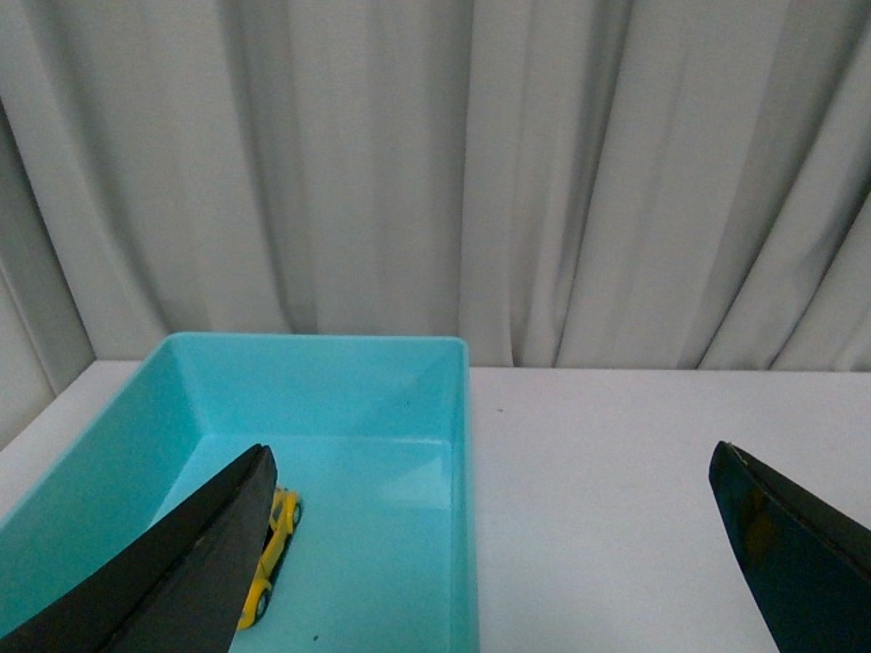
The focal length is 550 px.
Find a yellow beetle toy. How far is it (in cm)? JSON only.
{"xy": [274, 558], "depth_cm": 35.1}
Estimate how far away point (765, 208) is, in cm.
46.7
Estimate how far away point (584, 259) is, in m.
0.485
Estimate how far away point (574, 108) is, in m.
0.420
